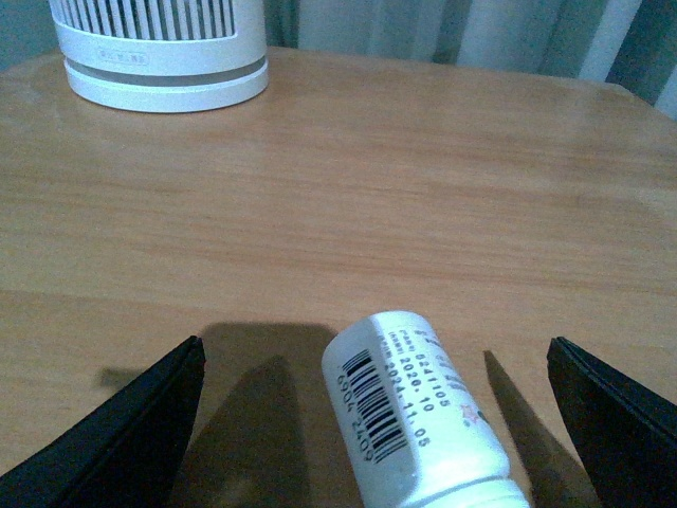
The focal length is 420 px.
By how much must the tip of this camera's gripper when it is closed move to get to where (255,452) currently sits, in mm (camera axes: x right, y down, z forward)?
(-28, 24, 0)

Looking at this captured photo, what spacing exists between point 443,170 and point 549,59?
327 millimetres

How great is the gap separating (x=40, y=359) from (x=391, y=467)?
99mm

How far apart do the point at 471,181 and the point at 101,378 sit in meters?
0.186

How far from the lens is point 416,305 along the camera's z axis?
145 millimetres

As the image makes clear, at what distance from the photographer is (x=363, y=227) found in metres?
0.178

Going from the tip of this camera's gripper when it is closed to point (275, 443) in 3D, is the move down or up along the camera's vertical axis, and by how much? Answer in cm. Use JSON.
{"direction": "down", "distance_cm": 2.3}

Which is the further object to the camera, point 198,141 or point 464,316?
point 198,141

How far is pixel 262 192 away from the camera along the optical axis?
19.2 cm

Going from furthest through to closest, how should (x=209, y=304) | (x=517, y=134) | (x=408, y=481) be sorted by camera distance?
1. (x=517, y=134)
2. (x=209, y=304)
3. (x=408, y=481)

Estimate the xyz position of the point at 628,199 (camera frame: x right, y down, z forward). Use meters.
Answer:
(0.153, -0.031, 0.220)

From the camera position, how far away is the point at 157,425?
0.257 feet

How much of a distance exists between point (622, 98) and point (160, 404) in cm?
42.4

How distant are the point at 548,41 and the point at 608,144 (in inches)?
8.89

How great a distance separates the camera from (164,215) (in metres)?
0.171

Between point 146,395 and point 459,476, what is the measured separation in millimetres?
58

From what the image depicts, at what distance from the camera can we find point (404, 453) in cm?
7.9

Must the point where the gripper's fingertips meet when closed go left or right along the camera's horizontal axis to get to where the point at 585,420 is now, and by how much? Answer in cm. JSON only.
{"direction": "right", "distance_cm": 4.3}

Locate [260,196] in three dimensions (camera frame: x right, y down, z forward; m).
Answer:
(-0.035, -0.028, 0.190)

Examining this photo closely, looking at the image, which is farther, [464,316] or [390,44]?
[390,44]

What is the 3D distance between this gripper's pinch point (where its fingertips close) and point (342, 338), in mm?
8

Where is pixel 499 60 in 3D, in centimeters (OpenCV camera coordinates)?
(17.1, -21.1, 44.4)

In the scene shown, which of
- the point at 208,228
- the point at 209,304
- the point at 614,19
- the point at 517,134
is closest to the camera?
the point at 209,304

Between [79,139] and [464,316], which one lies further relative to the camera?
[79,139]

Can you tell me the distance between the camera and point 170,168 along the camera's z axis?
0.202 m

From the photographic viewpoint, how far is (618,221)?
20.1 centimetres

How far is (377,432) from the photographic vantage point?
0.280 ft
